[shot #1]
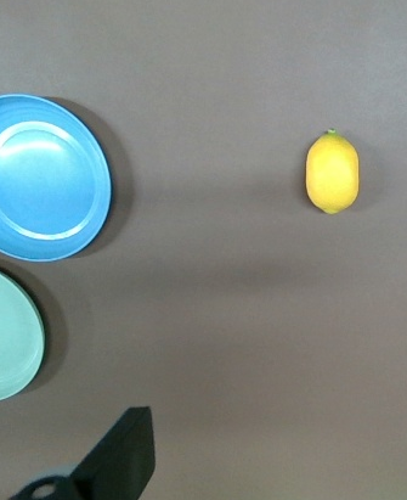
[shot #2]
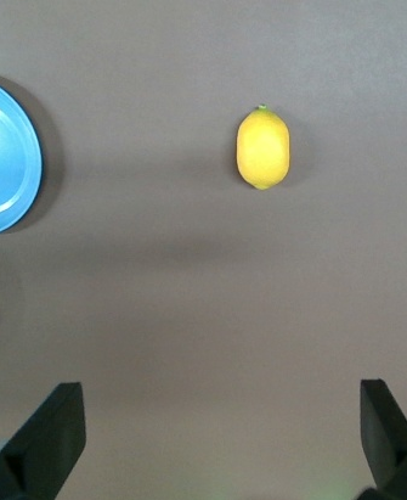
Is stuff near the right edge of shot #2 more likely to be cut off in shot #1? Yes
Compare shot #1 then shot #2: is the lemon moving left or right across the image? Left
